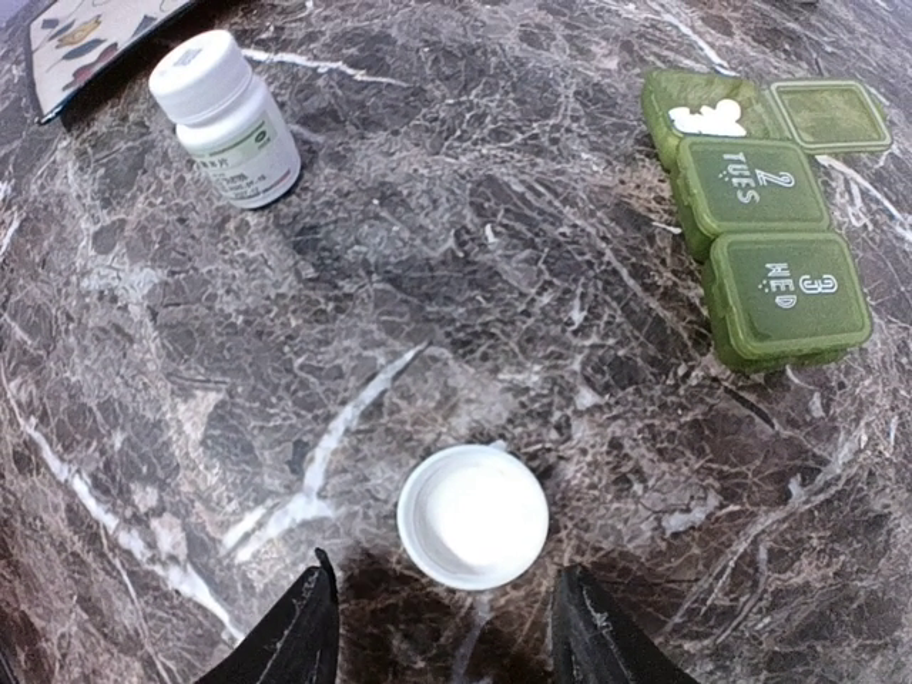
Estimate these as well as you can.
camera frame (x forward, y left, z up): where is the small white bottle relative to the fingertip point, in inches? (0.7, 2.2, 4.2)
